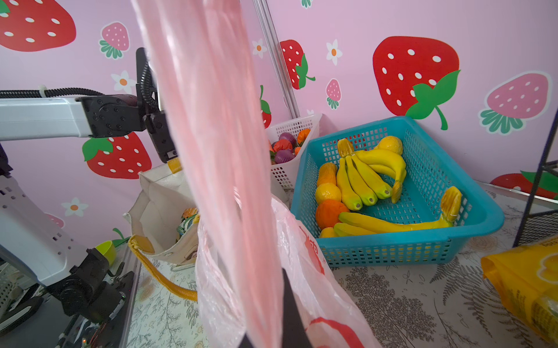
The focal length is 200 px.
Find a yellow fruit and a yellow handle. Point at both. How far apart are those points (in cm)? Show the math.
Yellow fruit: at (328, 191), depth ≈ 42.2 cm
Yellow handle: at (183, 294), depth ≈ 36.7 cm
Gap across the image ≈ 33.7 cm
Depth gap = 42.2 − 36.7 = 5.5 cm
Straight-line distance = √(gap across the image² + depth gap²) = √(33.7² + 5.5²) = 34.1 cm
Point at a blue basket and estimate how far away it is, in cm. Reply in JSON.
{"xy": [434, 173], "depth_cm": 34.2}
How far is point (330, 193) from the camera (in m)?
0.418
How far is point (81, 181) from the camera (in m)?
0.620
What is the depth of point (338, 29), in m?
0.521
